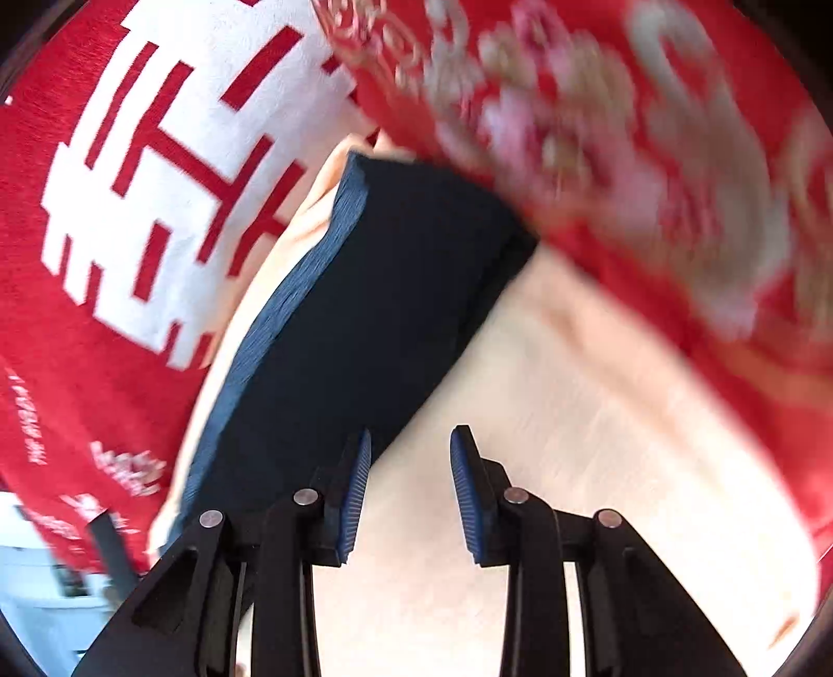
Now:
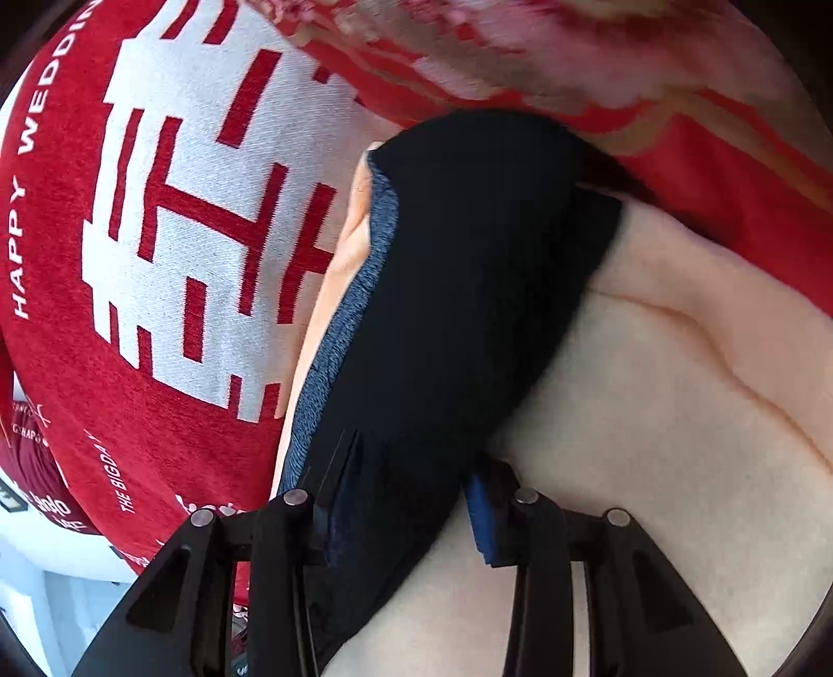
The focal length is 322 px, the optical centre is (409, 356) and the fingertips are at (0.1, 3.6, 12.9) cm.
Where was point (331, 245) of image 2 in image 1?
[289, 215]
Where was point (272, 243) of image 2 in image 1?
[241, 204]
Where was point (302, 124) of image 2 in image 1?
[297, 106]
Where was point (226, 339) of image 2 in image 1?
[177, 285]
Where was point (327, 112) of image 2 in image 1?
[321, 101]
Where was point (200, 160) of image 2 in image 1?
[199, 113]
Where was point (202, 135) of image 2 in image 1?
[208, 89]
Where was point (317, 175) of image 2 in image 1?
[296, 153]
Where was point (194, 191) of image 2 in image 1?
[185, 141]
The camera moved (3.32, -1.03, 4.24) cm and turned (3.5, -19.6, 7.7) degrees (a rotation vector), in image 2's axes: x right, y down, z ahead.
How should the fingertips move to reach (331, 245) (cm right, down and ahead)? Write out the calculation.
In image 1: (289, 215)
Lens distortion: too large to triangulate
Depth by eye ≈ 24.3 cm
Right of the camera ≈ -6.3 cm
Down from the camera ≈ -8.9 cm
Offset = (right, down, depth) - fingertips = (-6.3, -8.9, 24.3) - (0.1, 3.6, 12.9) = (-6.4, -12.5, 11.4) cm
Between the fingers? no
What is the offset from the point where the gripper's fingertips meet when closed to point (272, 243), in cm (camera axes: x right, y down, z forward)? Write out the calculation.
In image 1: (241, 204)
Lens distortion: too large to triangulate
Depth by eye ≈ 21.6 cm
Right of the camera ≈ -10.3 cm
Down from the camera ≈ -8.5 cm
Offset = (right, down, depth) - fingertips = (-10.3, -8.5, 21.6) - (0.1, 3.6, 12.9) = (-10.4, -12.1, 8.7) cm
Between the fingers? no
